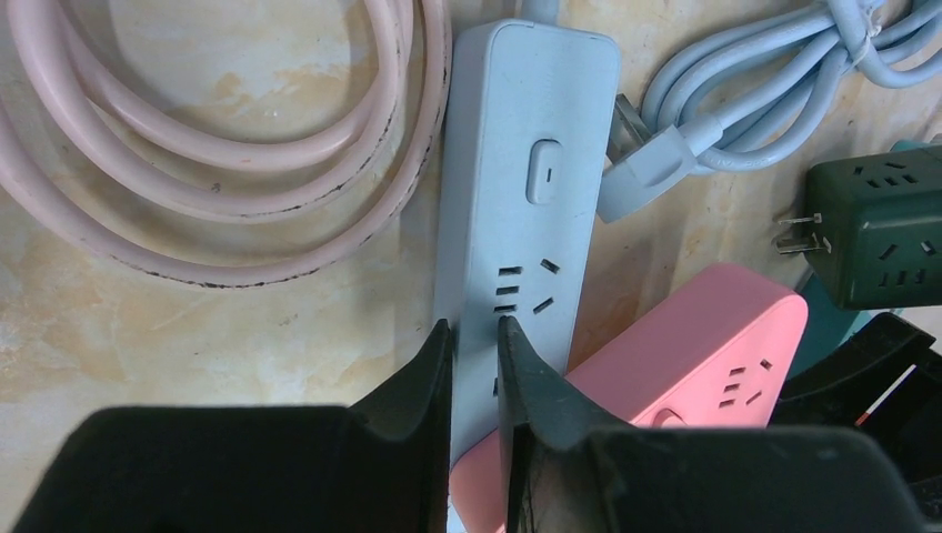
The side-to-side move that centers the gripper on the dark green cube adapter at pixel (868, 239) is 6.4 in right.
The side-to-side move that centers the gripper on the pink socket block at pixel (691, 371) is 2.6 in right.
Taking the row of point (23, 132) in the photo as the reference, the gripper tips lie below it.
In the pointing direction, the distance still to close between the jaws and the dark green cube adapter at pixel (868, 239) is 2.2 in.
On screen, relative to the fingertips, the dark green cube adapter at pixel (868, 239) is higher.
